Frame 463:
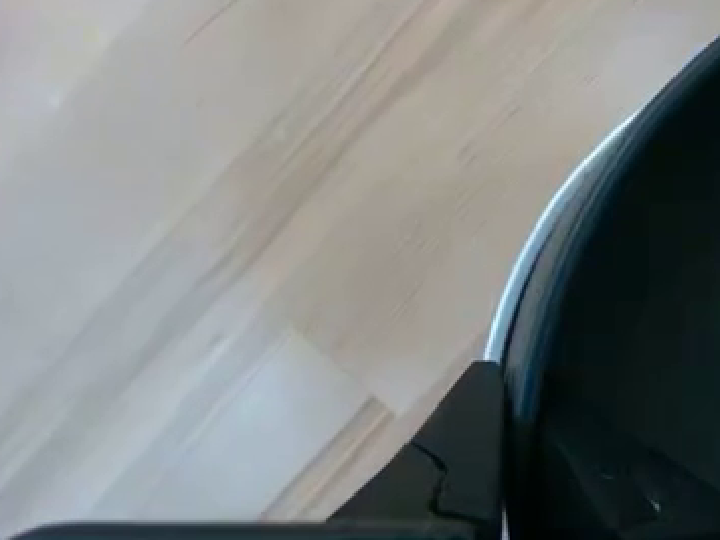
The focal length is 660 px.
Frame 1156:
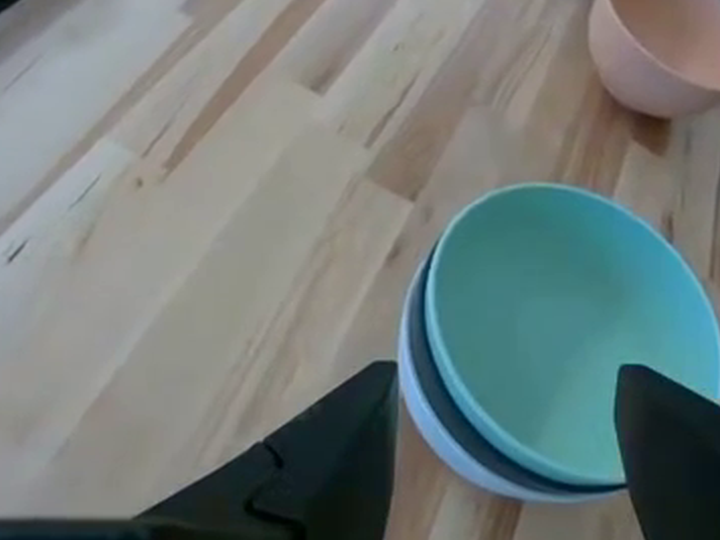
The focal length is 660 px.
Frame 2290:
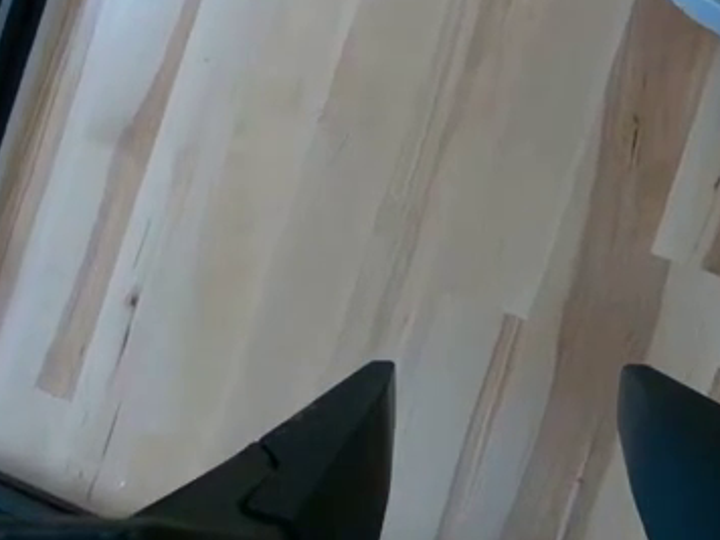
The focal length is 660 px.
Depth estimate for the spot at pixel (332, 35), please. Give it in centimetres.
approximately 35.1 cm

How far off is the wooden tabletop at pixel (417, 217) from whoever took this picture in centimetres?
approximately 32.9 cm

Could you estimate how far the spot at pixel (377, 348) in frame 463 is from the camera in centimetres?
approximately 20.2 cm

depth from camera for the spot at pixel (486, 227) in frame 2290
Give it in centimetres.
approximately 31.7 cm

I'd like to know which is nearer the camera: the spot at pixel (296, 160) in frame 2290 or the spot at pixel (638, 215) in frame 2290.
the spot at pixel (638, 215) in frame 2290

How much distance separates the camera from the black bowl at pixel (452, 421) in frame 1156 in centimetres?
approximately 27.6 cm

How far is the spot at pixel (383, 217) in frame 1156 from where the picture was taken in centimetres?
approximately 43.0 cm

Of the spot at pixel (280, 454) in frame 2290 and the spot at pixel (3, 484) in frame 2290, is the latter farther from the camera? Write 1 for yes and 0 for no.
1

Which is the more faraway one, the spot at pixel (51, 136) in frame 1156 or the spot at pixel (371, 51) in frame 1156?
the spot at pixel (371, 51) in frame 1156

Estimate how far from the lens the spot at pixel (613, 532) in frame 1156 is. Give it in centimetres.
approximately 36.0 cm

